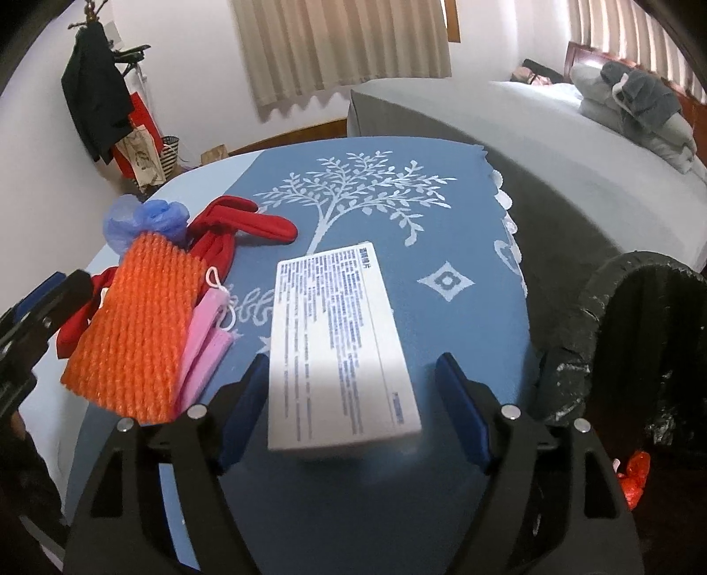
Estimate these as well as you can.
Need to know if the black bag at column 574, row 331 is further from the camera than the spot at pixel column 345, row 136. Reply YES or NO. NO
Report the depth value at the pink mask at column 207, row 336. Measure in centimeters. 14.9 centimeters
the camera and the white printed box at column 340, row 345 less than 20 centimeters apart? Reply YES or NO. YES
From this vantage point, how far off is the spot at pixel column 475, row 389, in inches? 3.3 inches
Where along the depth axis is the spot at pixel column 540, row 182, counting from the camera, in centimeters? 37.5 centimeters
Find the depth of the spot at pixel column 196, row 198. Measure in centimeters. 33.0 centimeters
